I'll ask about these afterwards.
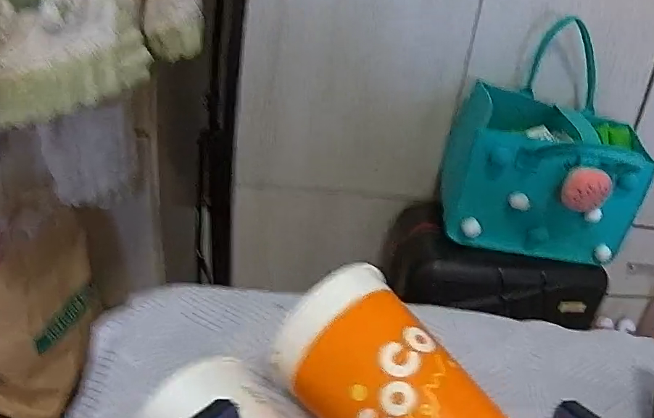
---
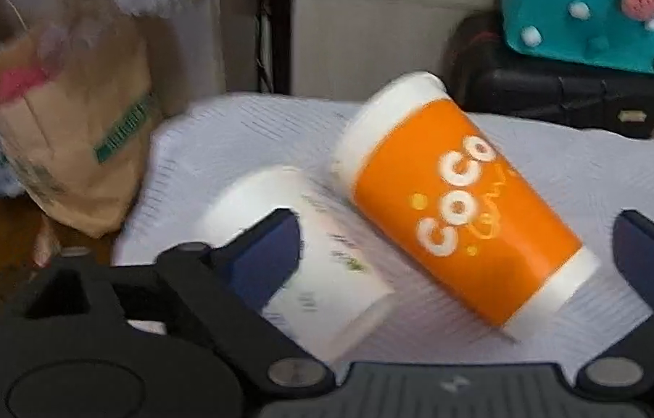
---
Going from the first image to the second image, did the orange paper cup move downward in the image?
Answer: No
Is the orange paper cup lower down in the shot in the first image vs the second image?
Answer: Yes
